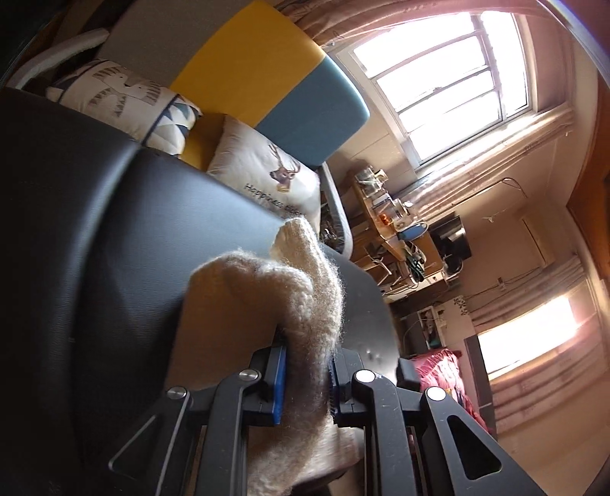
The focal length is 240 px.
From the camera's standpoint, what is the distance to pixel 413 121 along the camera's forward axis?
1.197 meters

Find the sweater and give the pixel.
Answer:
(293,298)

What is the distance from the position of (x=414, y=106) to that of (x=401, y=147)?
317 millimetres

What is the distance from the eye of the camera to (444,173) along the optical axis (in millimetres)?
1377

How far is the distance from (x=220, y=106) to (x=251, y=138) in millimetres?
188

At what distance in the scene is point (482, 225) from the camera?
7.197ft

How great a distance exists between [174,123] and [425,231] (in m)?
2.151

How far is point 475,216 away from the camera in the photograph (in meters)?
2.040

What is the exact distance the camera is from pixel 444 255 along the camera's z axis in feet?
7.343

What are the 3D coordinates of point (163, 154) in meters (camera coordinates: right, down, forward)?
(-0.243, -0.194, 0.318)

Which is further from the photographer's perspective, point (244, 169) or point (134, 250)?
point (244, 169)

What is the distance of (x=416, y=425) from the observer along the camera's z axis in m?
0.061

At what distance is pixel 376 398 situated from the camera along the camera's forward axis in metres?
0.066

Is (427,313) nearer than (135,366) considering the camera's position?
No

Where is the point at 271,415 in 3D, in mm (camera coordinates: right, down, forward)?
(-11, 48, 65)

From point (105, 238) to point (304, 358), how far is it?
10.67 inches

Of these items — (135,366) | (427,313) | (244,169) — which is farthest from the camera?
(427,313)

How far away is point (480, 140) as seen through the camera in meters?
1.212

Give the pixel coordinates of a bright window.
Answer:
(446, 76)
